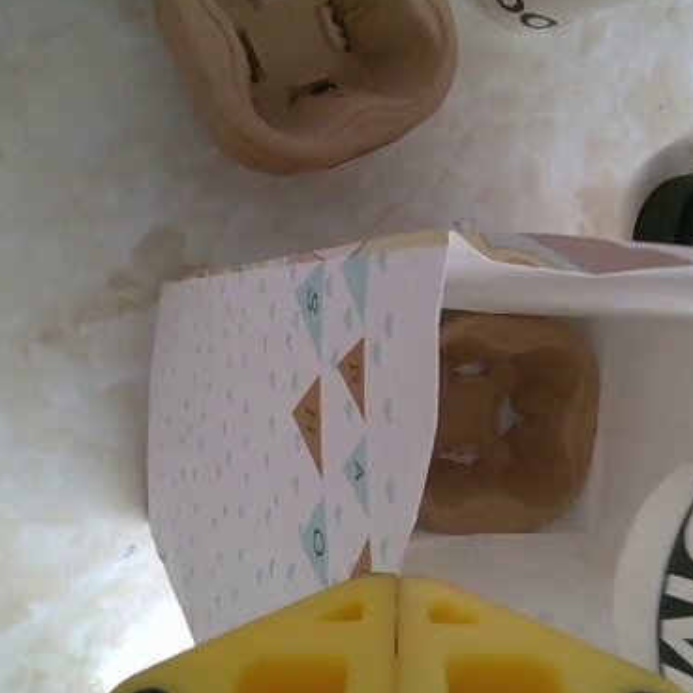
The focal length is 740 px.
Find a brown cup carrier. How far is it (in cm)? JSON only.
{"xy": [301, 8], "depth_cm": 31.1}
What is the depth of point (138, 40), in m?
0.319
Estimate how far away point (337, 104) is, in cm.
29.2
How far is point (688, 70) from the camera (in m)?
0.447
